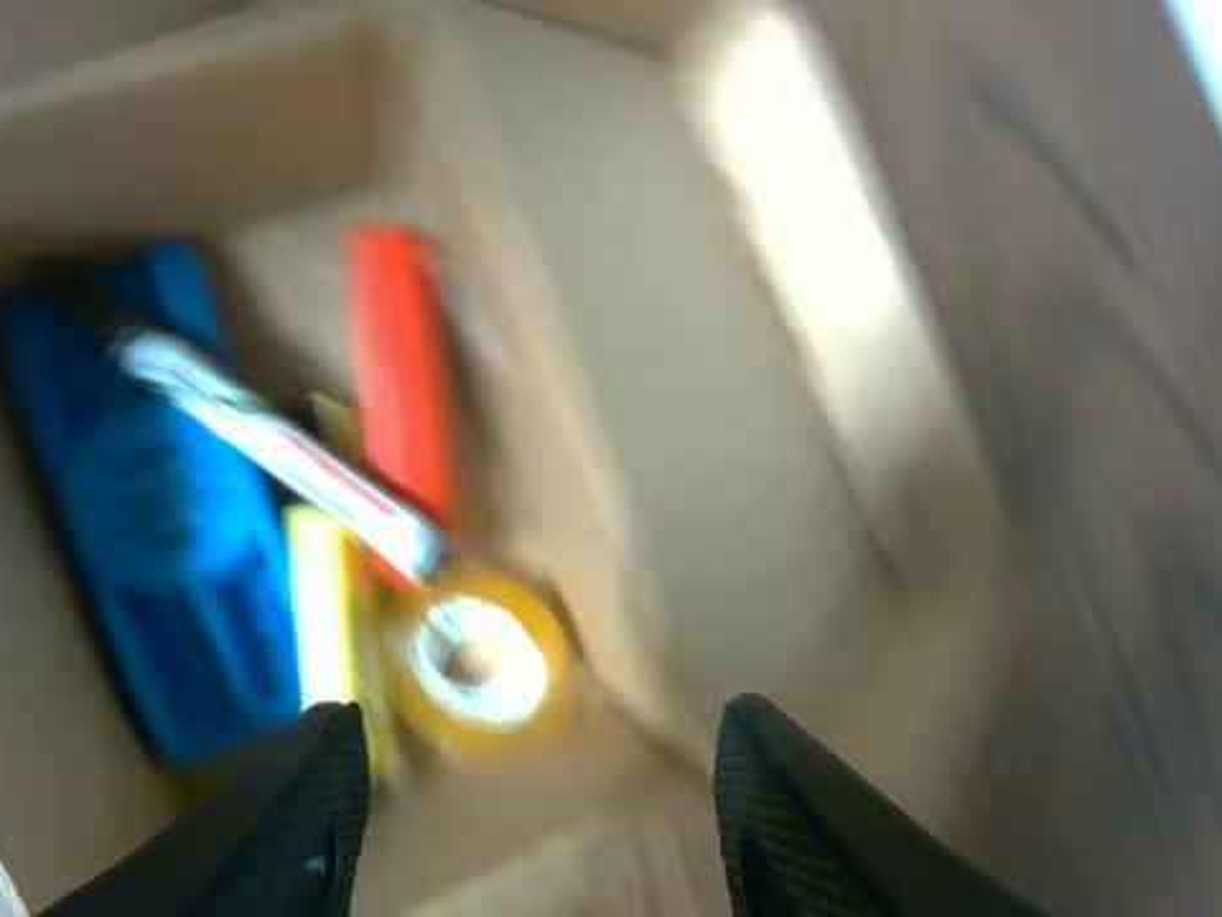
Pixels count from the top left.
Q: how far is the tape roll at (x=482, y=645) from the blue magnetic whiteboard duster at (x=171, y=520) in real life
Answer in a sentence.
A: The direct distance between the blue magnetic whiteboard duster at (x=171, y=520) and the tape roll at (x=482, y=645) works out to 9.8 centimetres.
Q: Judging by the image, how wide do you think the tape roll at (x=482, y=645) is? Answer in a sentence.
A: A gripper closing on the tape roll at (x=482, y=645) needs an opening of about 5.6 centimetres.
